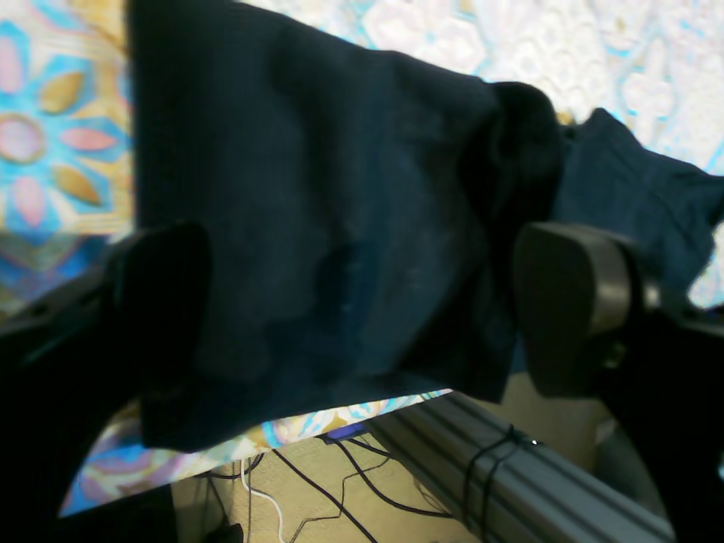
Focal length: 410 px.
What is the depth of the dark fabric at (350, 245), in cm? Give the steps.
Actual size ≈ 15.9 cm
Edge pixels: (344, 42), (355, 403)
Size in pixels = sqrt((355 - 344)^2 + (403 - 42)^2) = 361 px
Depth = focal length * actual size / size in pixels = 410 * 15.9 / 361 = 18.1 cm
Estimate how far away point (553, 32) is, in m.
0.280
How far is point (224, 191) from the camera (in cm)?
14.8
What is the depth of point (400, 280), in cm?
18.7
